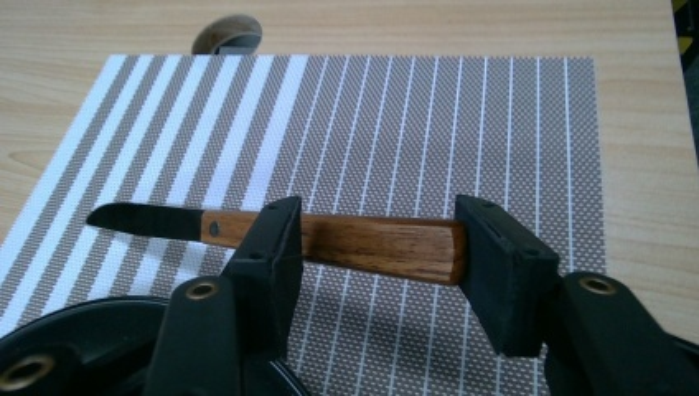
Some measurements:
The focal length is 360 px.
[request] is the camera less than 56 cm away from the spot at pixel (96,73)
[reply] yes
[request] What distance separates the spot at pixel (68,17) from the camera? Roughly is fine.
[reply] 28 cm
[request] Is a handle visible?
[reply] yes
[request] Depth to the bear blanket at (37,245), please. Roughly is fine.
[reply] not in this picture
